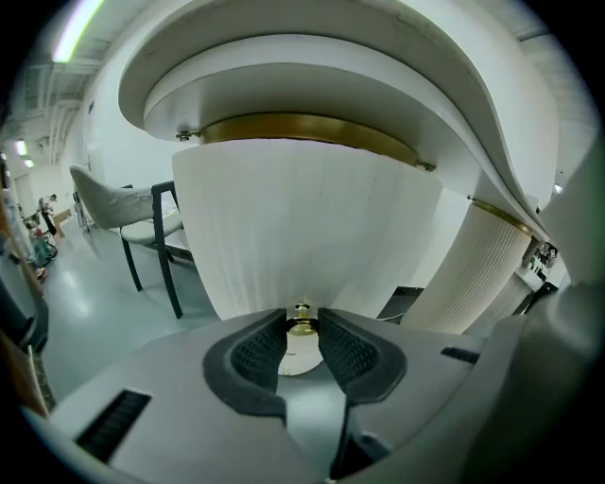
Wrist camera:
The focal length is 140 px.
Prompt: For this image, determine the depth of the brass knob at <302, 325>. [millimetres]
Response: 98 millimetres

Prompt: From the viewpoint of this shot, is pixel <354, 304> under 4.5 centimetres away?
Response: No

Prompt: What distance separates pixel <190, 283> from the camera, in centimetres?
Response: 76.7 centimetres

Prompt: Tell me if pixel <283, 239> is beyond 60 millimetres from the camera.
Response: Yes

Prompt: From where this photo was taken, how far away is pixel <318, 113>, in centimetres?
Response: 8.8 centimetres

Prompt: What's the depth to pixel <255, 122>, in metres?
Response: 0.096 metres

